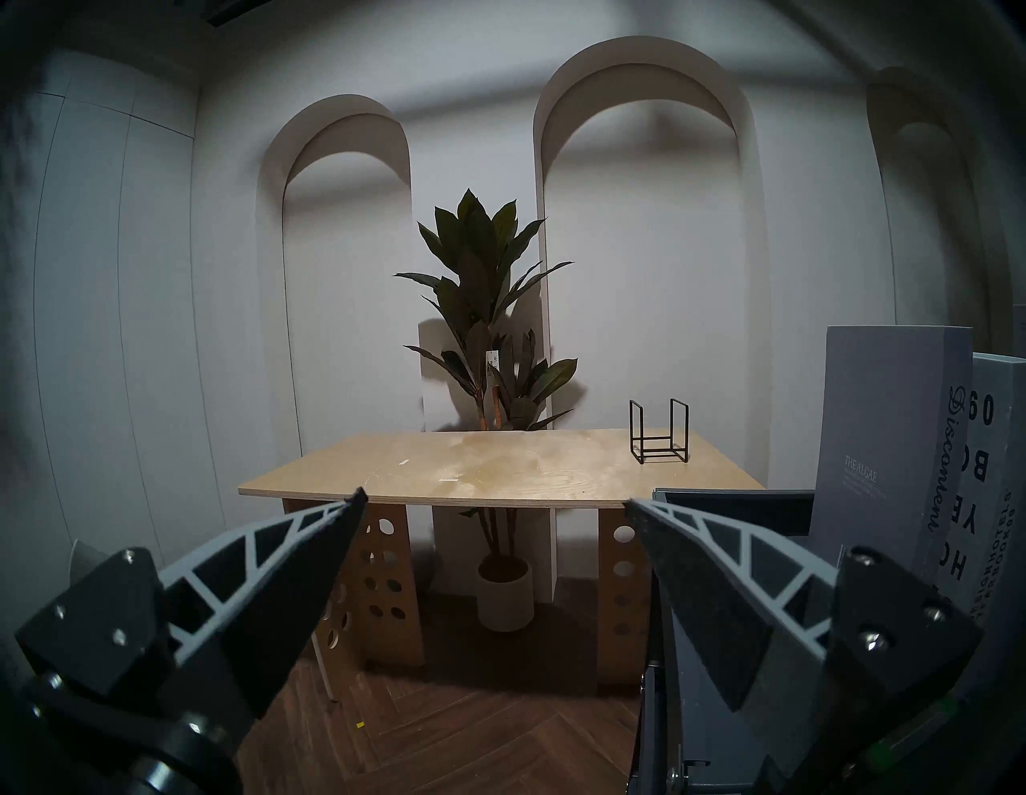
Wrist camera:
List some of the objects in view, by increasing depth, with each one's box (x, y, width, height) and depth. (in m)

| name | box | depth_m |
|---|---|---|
| black wire rack | [630, 399, 59, 65] | 1.055 |
| white plant pot | [476, 563, 58, 69] | 1.352 |
| green potted plant | [396, 190, 181, 441] | 1.393 |

